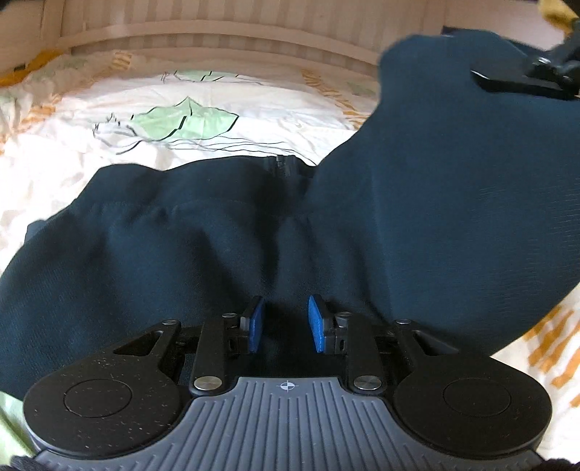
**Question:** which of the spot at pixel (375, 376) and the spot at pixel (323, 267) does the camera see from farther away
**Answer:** The spot at pixel (323, 267).

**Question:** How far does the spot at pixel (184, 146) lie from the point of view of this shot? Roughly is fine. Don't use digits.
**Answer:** Thirty-four centimetres.

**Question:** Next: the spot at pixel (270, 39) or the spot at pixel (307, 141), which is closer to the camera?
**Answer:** The spot at pixel (307, 141).

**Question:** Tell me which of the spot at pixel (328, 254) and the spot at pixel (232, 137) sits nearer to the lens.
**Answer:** The spot at pixel (328, 254).

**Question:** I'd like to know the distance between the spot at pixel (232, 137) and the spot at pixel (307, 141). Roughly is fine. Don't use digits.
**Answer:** Twelve centimetres.

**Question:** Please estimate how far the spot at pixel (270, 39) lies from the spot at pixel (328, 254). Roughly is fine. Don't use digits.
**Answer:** One hundred twenty-four centimetres.

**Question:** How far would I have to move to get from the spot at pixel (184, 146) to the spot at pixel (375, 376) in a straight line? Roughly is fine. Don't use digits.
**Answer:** Thirty-six centimetres.

